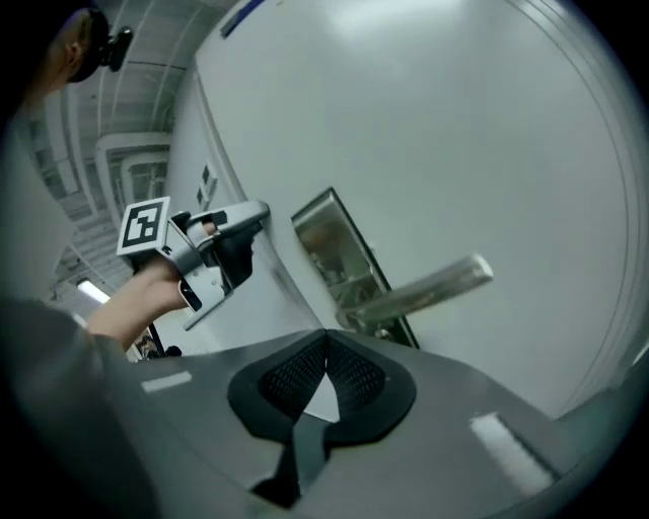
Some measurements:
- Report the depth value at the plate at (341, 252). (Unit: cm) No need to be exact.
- Maybe 18 centimetres.
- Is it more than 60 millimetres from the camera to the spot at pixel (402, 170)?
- Yes
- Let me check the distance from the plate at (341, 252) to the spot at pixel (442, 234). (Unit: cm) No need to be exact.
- Roughly 11 centimetres.
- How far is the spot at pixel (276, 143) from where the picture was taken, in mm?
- The depth is 178 millimetres.
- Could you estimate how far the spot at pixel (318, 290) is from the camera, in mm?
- The depth is 215 millimetres.
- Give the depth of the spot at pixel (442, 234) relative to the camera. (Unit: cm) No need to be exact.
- It's 13 centimetres away.
